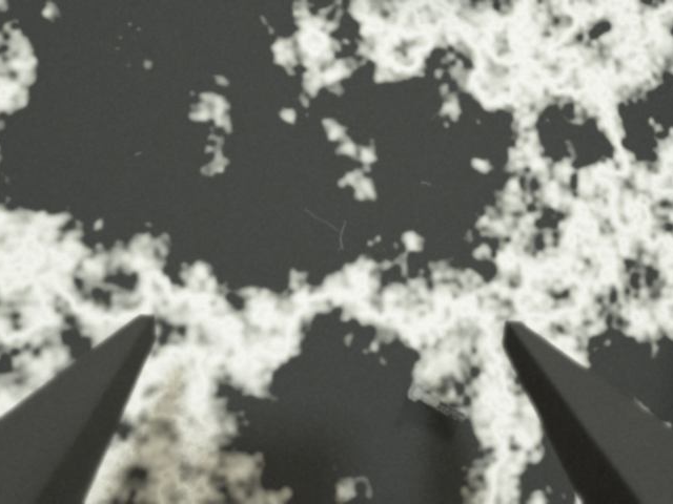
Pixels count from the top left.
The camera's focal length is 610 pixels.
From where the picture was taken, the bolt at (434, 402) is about 0.185 meters away.
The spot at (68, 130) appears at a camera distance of 0.179 meters.
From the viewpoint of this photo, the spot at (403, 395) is 0.188 meters away.
